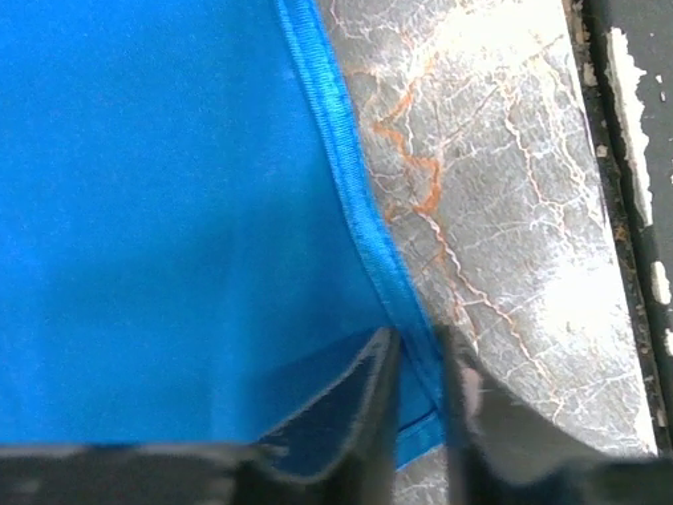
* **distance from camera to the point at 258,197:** 15.1 cm
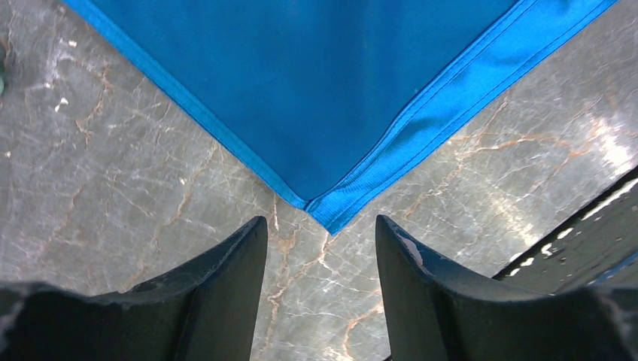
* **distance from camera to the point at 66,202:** 19.6 cm
